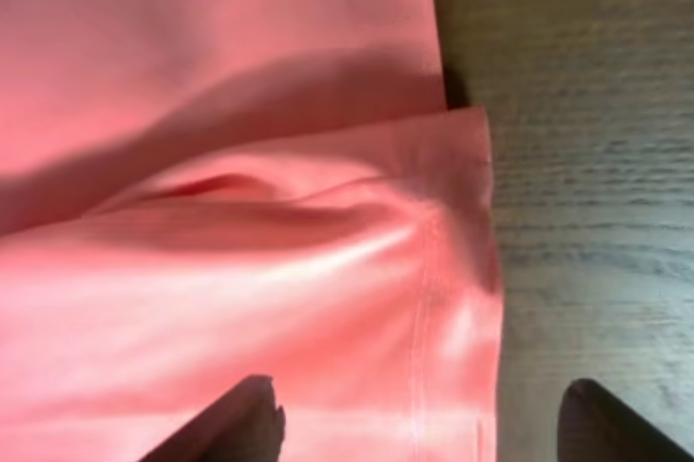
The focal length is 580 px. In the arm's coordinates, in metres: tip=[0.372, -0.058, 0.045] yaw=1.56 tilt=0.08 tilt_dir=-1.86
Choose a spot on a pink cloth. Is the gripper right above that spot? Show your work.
Pink cloth: at (171, 169)
Going straight down, the gripper lands at: (433, 267)
Gap right in the picture ≈ -0.063 m
Gap up in the picture ≈ 0.021 m
Picture right, in the arm's axes = (cos(yaw), sin(yaw)) = (cos(1.56), sin(1.56)) = (0.011, 1.000)
Picture up, in the arm's axes = (-sin(yaw), cos(yaw)) = (-1.000, 0.011)
Move = gap right × picture right + gap up × picture up = -0.063 × (0.011, 1.000) + 0.021 × (-1.000, 0.011) = (-0.022, -0.063) m
Target = tip + move = (0.372, -0.058) + (-0.022, -0.063) = (0.350, -0.121) m
Length of the move = √((-0.022)² + (-0.063)²) = 0.067 m
Lined up (within 0.02 m)? 0.067 ≥ 0.02, so no
